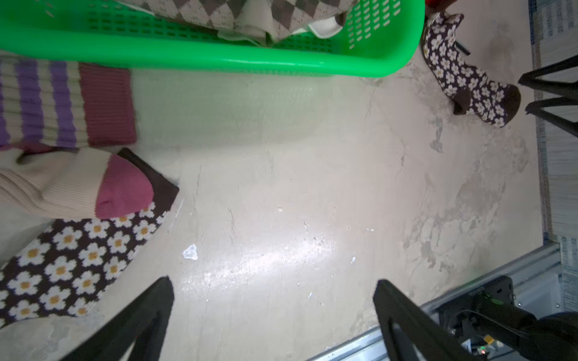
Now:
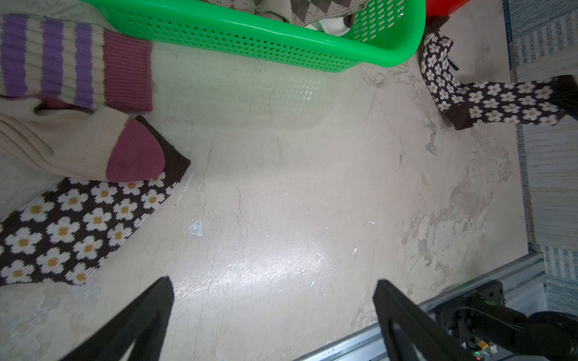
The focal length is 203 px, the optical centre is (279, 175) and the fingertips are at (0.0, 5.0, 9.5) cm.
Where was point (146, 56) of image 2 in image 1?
[125, 85]
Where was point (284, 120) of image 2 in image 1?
[275, 134]
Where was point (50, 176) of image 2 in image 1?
[44, 217]
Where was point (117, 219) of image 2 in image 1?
[112, 253]
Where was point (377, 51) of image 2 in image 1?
[368, 65]
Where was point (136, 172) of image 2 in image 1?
[125, 207]
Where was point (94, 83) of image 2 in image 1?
[75, 121]
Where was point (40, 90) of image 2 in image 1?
[22, 136]
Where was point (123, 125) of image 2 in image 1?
[106, 164]
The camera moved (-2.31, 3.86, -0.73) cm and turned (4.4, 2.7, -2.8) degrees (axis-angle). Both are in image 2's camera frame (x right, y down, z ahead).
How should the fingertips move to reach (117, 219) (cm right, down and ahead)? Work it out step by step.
In image 1: (112, 253)
Lens distortion: small
Without the rotation = (112, 253) rotated by (-4.4, -2.7, 2.8) degrees = (85, 266)
Disparity in y = 266 − 219 = 47 px
Pixels from centre = 266 − 175 = 91 px
Depth = (focal length × move down − pixels from centre × move ahead) / disparity = (203 × 3.86 − 91 × (-0.73)) / 47 = (783.58 − (-66.43)) / 47 = 850.01 / 47 = 18.1 cm
Right of the camera ≈ -14.5 cm
Down from the camera ≈ 3.7 cm
From the fingertips = (right, down, depth) − fingertips = (-14.5, 3.7, 18.1) − (0.0, 5.0, 9.5) = (-14.5, -1.3, 8.6) cm
Would the fingertips close on that exact spot? no
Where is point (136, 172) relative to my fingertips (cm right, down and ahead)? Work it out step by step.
In image 1: (125, 207)
Lens distortion: small
Without the rotation = (125, 207) rotated by (-4.4, -2.7, 2.8) degrees = (105, 217)
Disparity in y = 217 − 172 = 45 px
Pixels from centre = 217 − 175 = 42 px
Depth = (focal length × move down − pixels from centre × move ahead) / disparity = (203 × 3.86 − 42 × (-0.73)) / 45 = (783.58 − (-30.66)) / 45 = 814.24 / 45 = 18.1 cm
Right of the camera = (x − centre x) × depth / focal length = (136 − 279) × 18.1 / 203 = -12.8 cm
Down from the camera = (y − centre y) × depth / focal length = (172 − 175) × 18.1 / 203 = -0.3 cm
From the fingertips = (right, down, depth) − fingertips = (-12.8, -0.3, 18.1) − (0.0, 5.0, 9.5) = (-12.8, -5.3, 8.6) cm
Would the fingertips close on that exact spot? no
